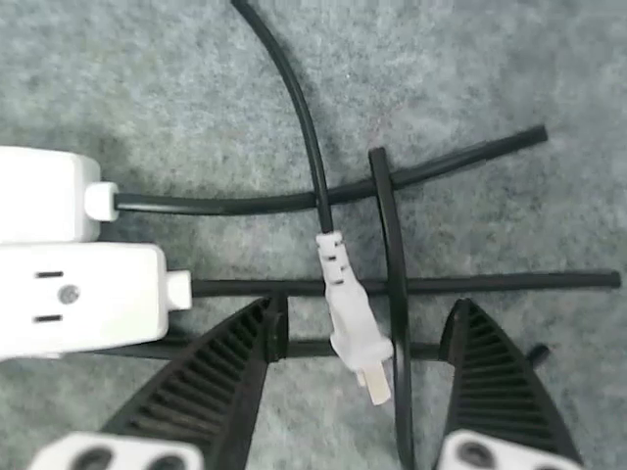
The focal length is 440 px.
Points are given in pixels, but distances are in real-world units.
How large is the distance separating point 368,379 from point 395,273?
0.03 m

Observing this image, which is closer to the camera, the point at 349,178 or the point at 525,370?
the point at 525,370

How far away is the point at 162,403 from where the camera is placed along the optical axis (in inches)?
3.37

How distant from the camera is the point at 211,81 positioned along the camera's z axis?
0.14 m

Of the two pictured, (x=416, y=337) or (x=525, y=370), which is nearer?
(x=525, y=370)

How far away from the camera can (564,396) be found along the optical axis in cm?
14.7

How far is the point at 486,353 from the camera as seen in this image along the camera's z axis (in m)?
0.10

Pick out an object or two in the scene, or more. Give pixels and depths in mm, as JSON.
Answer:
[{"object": "loose two-prong plug", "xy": [350, 328], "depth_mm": 129}]

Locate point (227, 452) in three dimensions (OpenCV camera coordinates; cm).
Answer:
(-1.8, 4.0, 8.2)

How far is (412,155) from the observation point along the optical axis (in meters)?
0.14

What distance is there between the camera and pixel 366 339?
130mm

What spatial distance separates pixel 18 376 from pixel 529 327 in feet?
0.55

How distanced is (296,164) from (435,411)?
0.09m

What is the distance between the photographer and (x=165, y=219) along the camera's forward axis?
0.465ft

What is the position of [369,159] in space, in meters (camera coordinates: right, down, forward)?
(0.015, -0.024, 0.140)

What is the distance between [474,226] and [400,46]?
0.202ft

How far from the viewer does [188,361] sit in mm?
97

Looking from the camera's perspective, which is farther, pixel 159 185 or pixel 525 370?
pixel 159 185
